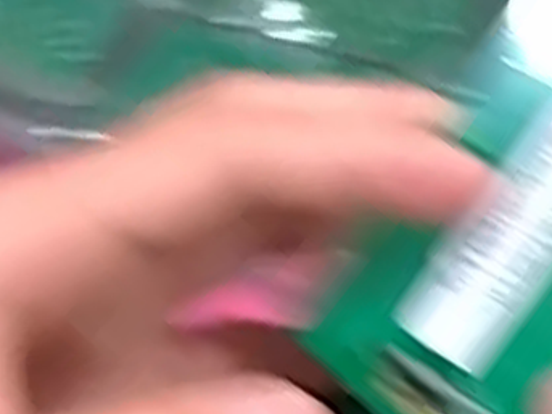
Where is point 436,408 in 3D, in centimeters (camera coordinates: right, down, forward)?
(2.8, 3.5, 21.6)

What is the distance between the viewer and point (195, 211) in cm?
19.6

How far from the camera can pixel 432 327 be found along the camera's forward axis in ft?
0.700

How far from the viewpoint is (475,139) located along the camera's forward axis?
20.7 cm

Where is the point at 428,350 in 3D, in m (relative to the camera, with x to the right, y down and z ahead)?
(0.026, 0.024, 0.214)

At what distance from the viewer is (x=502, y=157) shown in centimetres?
20.5

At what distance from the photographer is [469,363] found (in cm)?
21.2

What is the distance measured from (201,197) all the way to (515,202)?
0.053 m

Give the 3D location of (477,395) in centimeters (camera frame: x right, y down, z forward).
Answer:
(3.4, 3.2, 21.2)

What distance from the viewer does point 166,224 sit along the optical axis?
0.195m

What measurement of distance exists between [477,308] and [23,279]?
0.245ft

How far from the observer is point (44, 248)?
0.189 m

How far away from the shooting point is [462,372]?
0.213 meters

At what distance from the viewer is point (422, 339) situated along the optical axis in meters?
0.214
